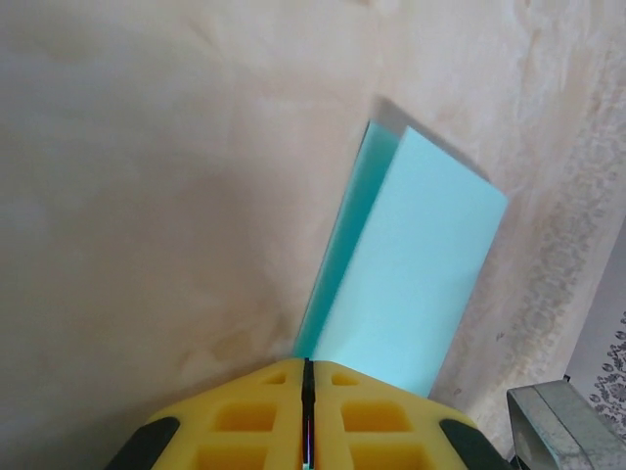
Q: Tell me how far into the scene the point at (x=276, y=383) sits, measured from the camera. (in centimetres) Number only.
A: 8.0
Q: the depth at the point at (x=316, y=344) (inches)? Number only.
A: 4.0
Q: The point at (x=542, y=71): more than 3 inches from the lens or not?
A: yes
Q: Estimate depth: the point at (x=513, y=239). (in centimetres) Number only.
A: 19.6
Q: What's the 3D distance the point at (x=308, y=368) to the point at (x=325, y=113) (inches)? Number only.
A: 2.2
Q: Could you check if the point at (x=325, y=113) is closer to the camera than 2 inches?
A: no
